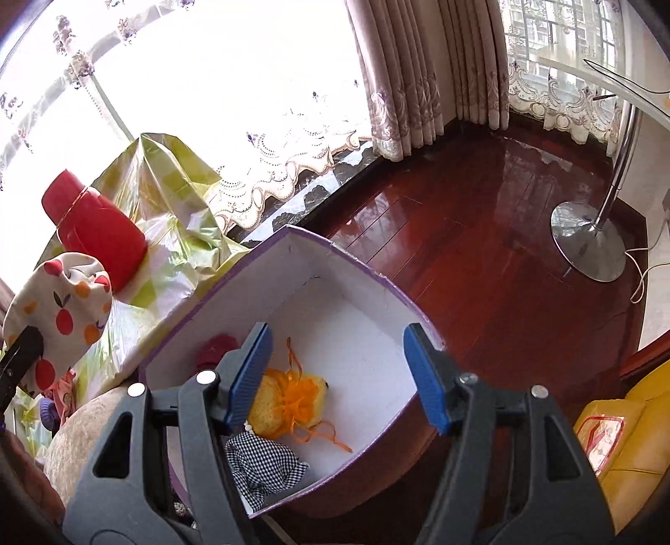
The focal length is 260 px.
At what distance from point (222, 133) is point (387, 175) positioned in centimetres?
83.6

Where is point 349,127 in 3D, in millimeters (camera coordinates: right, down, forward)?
(51, -646, 1133)

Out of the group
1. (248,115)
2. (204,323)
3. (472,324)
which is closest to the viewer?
(204,323)

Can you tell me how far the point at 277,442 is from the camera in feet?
0.816

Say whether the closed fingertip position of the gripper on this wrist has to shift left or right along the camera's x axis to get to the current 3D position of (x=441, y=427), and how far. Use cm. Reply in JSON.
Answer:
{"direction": "right", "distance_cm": 3.1}

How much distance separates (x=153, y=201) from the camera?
41.2 cm

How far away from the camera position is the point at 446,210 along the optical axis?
1.033m

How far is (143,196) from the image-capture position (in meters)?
0.422

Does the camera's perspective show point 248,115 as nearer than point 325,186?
Yes

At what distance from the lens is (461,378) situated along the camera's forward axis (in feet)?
0.245

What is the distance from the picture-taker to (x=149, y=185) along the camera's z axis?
379mm

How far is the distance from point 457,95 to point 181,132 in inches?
57.72

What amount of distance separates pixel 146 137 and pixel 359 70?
0.955 m

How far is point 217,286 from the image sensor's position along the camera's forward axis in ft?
0.978

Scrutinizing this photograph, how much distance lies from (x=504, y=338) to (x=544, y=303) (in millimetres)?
208

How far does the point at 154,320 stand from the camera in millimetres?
253

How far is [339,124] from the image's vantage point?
1.097 meters

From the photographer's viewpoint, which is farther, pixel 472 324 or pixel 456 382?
pixel 472 324

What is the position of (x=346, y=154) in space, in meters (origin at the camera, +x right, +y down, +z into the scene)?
(0.043, -0.567, 1.305)

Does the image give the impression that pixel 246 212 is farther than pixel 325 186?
No

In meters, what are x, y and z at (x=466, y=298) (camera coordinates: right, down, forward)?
(0.425, 0.127, 0.780)

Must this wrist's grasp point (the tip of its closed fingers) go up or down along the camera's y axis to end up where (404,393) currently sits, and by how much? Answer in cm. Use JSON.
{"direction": "down", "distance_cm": 11.9}

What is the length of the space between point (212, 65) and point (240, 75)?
0.115m

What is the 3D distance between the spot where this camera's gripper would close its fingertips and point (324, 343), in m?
0.217

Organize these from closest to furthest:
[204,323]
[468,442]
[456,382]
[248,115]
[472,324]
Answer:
[468,442], [456,382], [204,323], [472,324], [248,115]

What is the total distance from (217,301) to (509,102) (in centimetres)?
166.3

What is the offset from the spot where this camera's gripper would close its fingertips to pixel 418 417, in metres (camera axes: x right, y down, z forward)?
(0.061, 0.087, 0.039)
